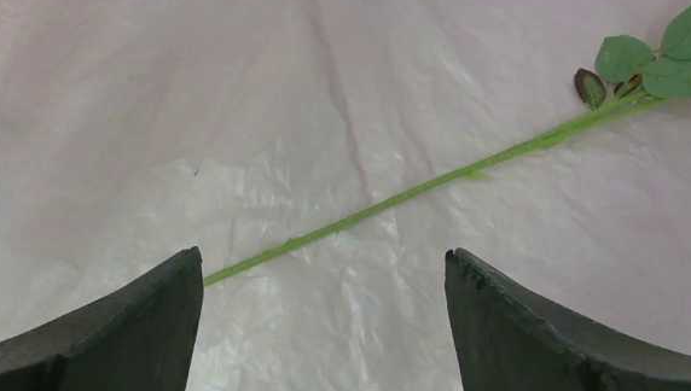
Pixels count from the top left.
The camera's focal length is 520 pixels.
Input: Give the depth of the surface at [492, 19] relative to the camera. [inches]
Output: 14.1 in
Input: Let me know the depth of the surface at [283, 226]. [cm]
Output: 32.4 cm
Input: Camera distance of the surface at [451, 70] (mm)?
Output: 349 mm
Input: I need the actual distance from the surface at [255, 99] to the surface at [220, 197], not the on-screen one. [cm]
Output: 6.9 cm
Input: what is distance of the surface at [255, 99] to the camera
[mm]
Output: 344 mm
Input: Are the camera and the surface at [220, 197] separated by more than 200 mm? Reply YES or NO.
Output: YES
